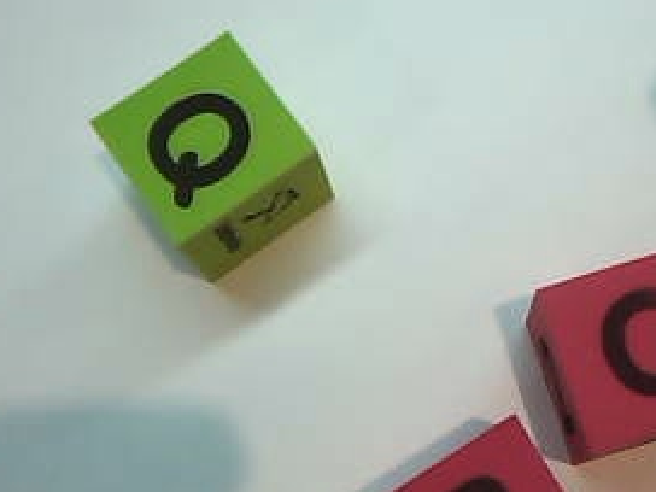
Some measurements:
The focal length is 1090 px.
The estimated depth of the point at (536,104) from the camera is 38.5 centimeters.
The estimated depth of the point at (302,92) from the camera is 39.7 centimeters.
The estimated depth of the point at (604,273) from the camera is 31.6 centimeters.
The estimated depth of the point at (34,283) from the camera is 39.1 centimeters.
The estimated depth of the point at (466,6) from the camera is 39.8 centimeters.
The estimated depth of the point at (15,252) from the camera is 39.5 centimeters.
